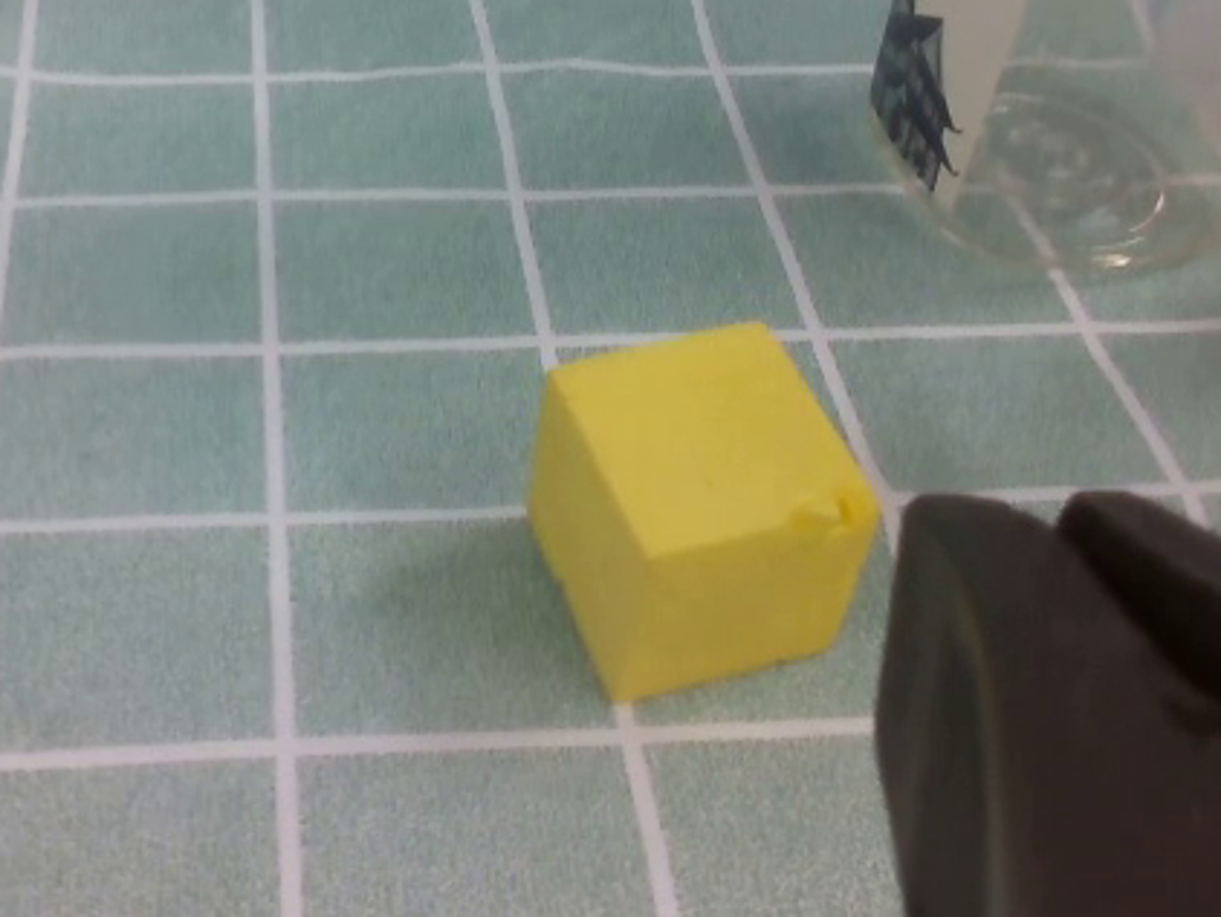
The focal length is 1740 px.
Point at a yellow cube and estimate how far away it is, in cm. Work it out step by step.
Position in the image: (698, 507)
Opposite edges: (662, 341), (745, 672)
Size in pixels = sqrt((745 - 662)^2 + (672 - 341)^2) = 341 px
Actual size ≈ 4.8 cm
Distance from the camera = focal length * actual size / size in pixels = 1740 * 4.8 / 341 = 24.5 cm
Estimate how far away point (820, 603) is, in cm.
24.2
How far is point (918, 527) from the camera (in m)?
0.11
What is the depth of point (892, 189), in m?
0.34
